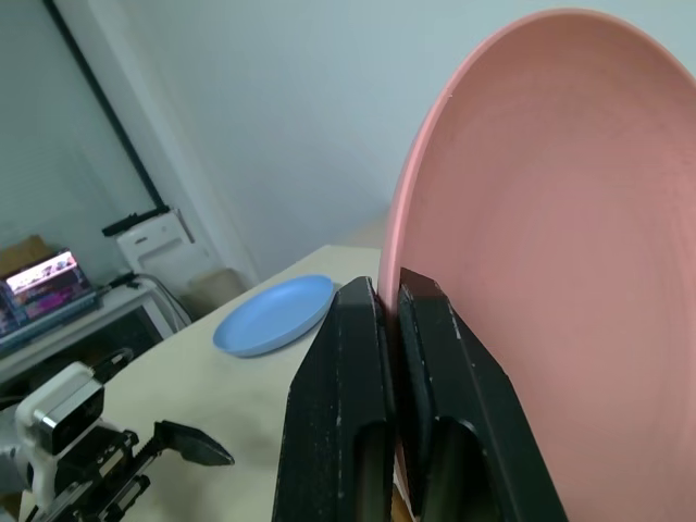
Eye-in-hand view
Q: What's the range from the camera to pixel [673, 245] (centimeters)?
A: The depth of pixel [673, 245] is 16.3cm.
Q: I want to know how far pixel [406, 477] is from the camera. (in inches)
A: Along the camera's viewing axis, pixel [406, 477] is 2.9in out.
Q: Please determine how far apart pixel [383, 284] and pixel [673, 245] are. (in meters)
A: The segment joining pixel [383, 284] and pixel [673, 245] has a length of 0.144m.
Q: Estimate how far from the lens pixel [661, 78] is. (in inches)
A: In this image, the depth of pixel [661, 78] is roughly 5.9in.
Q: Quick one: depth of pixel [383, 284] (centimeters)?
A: Measured from the camera, pixel [383, 284] is 8.3cm away.
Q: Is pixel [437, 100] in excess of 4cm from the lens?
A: Yes.
